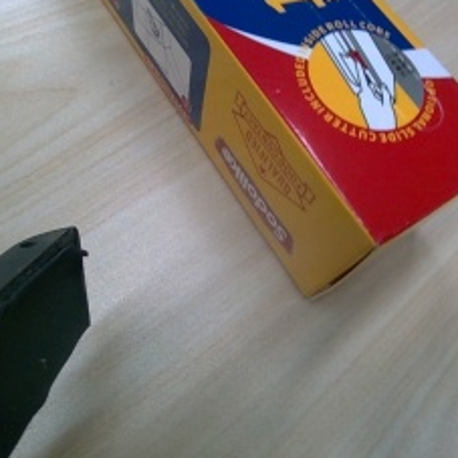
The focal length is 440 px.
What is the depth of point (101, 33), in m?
0.17
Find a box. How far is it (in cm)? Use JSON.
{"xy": [348, 138], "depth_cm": 10.2}
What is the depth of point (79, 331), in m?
0.09
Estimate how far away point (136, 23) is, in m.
0.15
